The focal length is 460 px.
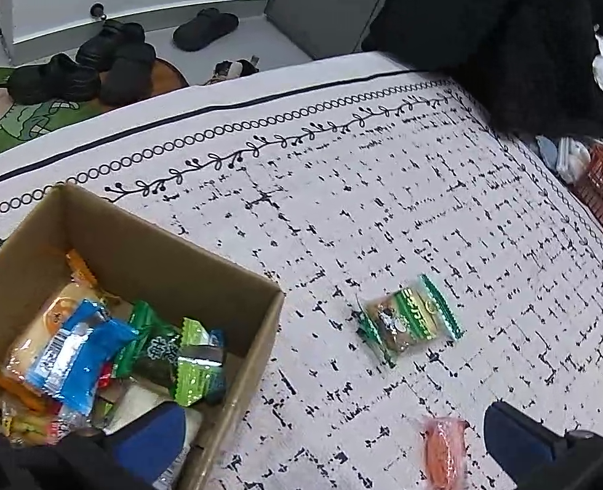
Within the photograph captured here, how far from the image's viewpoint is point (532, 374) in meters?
0.354

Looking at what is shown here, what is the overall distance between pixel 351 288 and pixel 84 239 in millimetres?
205

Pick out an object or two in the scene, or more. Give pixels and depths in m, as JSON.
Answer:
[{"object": "cardboard box", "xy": [242, 379], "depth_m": 0.202}, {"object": "black garment", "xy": [519, 3], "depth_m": 0.469}, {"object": "green-ended biscuit packet", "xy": [405, 320], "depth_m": 0.334}, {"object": "white tablecloth", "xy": [525, 231], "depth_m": 0.465}, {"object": "orange snack stick", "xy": [442, 455], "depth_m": 0.280}, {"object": "blue packet", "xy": [79, 357], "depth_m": 0.230}]

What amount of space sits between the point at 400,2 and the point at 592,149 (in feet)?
1.195

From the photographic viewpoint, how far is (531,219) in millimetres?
481

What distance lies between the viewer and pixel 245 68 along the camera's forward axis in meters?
1.084

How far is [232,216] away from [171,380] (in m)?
0.159

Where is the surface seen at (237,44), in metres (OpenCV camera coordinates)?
(-0.213, -0.649, 1.371)

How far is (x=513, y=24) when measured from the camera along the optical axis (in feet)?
1.596

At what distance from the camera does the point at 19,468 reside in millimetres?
69

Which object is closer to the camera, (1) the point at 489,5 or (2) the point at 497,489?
(2) the point at 497,489

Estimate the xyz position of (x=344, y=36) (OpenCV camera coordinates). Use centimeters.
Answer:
(12.1, -64.9, 131.3)

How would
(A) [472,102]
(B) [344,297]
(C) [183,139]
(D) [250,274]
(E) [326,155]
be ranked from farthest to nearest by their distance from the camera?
(A) [472,102] > (E) [326,155] > (C) [183,139] > (B) [344,297] > (D) [250,274]

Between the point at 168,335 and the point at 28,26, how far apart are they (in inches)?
47.73

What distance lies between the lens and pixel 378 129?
49.6cm

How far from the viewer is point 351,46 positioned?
4.288ft

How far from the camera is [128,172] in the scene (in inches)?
14.74

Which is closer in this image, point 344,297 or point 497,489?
point 497,489
